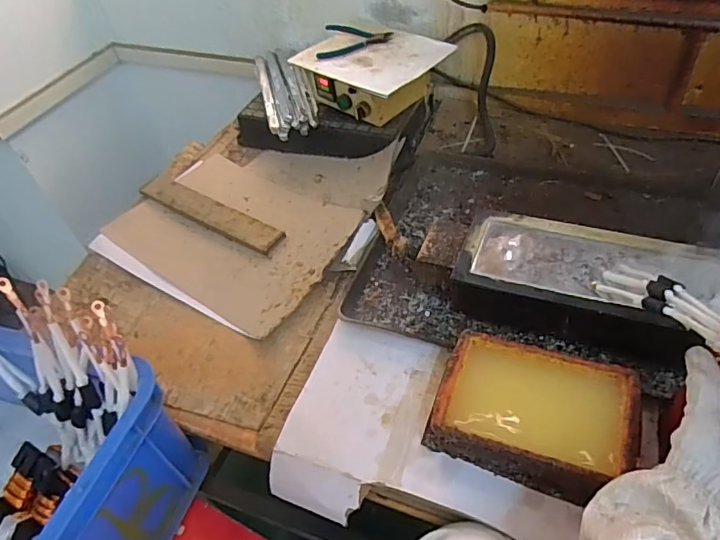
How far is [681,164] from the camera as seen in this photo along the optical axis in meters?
0.863

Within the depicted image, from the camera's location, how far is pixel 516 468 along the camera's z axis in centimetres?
53.0

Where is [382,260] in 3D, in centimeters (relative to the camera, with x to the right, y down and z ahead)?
(3.6, -1.4, 78.8)

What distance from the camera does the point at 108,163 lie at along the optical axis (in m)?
1.504

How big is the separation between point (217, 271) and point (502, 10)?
2.256 feet

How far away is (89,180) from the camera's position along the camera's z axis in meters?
1.476

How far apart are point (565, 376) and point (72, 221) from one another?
1370 mm

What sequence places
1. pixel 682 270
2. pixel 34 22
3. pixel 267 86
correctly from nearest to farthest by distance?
pixel 682 270 < pixel 267 86 < pixel 34 22

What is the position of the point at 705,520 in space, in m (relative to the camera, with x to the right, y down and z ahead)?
(0.246, 0.178, 0.350)

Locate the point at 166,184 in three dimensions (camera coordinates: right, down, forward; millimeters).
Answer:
(-354, -157, 992)

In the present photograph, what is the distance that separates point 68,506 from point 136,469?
9.0cm

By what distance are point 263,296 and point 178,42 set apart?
981 millimetres

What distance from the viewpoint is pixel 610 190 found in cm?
82.7

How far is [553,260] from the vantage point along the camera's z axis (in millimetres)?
640

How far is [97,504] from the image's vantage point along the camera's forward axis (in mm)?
516

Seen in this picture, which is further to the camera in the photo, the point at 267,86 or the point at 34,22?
the point at 34,22

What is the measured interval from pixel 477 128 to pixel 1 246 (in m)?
1.364

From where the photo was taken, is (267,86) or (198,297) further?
(267,86)

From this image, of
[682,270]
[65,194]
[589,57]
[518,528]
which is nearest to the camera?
[518,528]

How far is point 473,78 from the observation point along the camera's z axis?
105.3 centimetres

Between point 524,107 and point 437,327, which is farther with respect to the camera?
point 524,107

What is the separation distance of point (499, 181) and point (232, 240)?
18.40 inches

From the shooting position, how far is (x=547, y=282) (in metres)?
0.618
